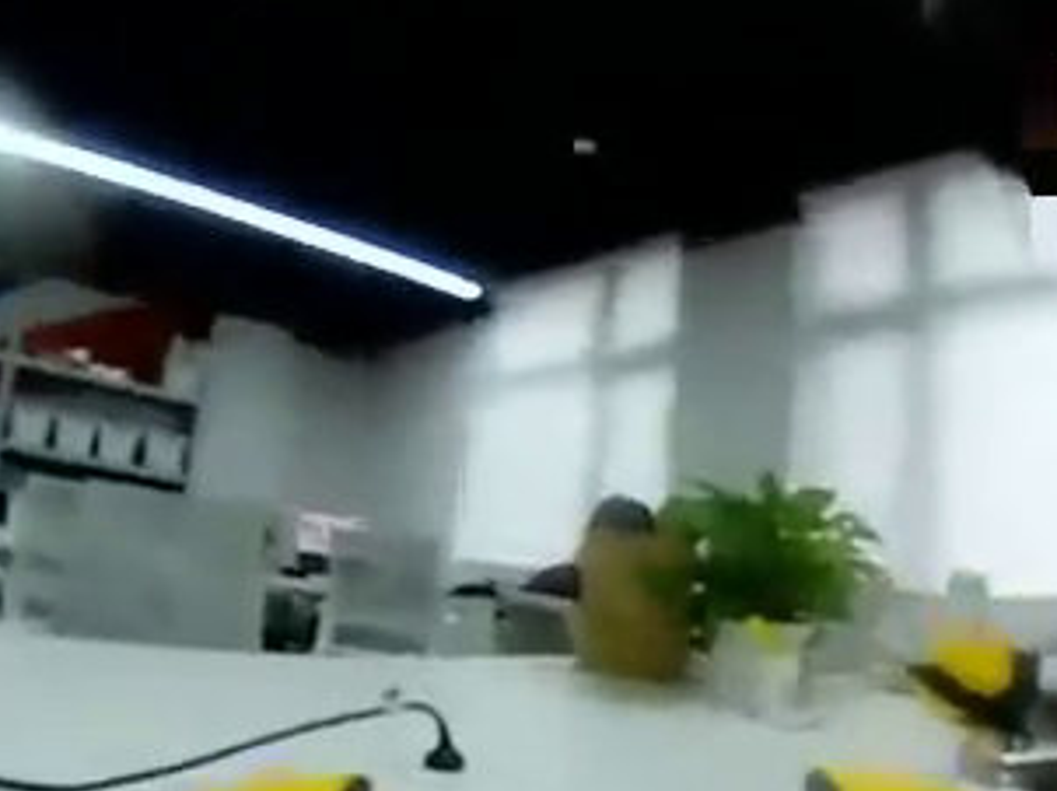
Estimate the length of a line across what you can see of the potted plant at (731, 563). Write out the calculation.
Real size ≈ 33.4 cm
Endpoints: (659, 514), (821, 624)
Apparent size = √((821 − 659)² + (624 − 514)²) = 196 px
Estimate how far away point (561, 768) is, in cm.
63.3
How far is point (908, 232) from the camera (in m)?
2.752
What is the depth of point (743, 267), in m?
3.379
